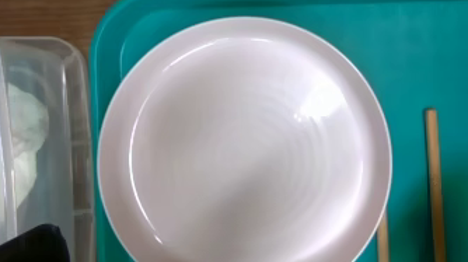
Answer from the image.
the white bowl near <245, 145> left-right relation to gripper = left
end effector approach offset of the white bowl near <245, 145> = 18.7 centimeters
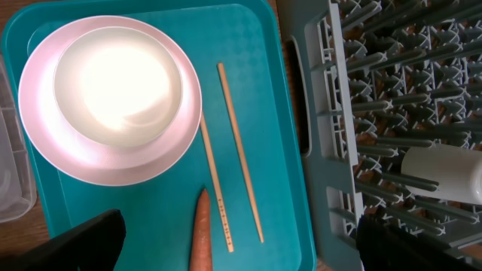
the plate near <99, 164> left-right relation to gripper = left
end effector approach offset of the white bowl near <117, 82> = 20.9 centimeters
